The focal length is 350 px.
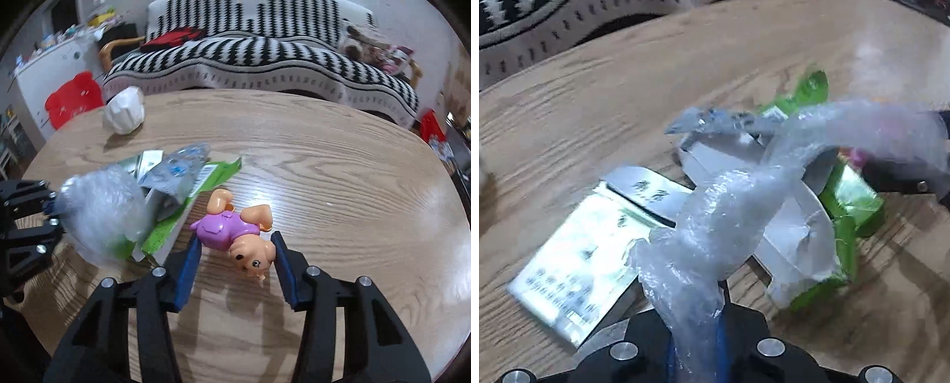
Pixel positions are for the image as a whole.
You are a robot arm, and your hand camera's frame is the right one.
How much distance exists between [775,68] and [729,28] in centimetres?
9.8

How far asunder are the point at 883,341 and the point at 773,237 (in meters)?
0.085

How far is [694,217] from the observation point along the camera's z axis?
10.3 cm

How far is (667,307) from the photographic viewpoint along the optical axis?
95 millimetres

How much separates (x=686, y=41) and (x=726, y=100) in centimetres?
11.8

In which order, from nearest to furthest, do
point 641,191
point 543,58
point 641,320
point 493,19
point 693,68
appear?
point 641,320 → point 641,191 → point 693,68 → point 493,19 → point 543,58

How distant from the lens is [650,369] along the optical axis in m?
0.073

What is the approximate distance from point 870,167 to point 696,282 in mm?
116

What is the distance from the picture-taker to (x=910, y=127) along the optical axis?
110 millimetres

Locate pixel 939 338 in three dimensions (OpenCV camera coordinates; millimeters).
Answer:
(120, 76, 143)

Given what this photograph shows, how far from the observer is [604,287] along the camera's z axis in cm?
15.0

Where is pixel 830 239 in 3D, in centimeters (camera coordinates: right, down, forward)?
(4.1, 1.7, 11.8)

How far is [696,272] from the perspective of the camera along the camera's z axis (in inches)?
3.86

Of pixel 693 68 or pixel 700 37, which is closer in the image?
pixel 693 68

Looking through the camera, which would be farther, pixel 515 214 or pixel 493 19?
pixel 493 19

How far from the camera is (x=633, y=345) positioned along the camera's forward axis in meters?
0.077

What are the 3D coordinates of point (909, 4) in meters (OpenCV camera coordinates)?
(0.830, -0.779, 1.136)

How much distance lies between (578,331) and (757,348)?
9.3 centimetres

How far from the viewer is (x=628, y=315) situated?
0.152 metres

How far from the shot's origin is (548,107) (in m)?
0.264

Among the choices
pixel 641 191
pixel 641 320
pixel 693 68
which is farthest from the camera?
pixel 693 68

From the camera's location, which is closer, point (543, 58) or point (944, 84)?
point (944, 84)

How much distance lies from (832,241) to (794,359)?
5.4 centimetres
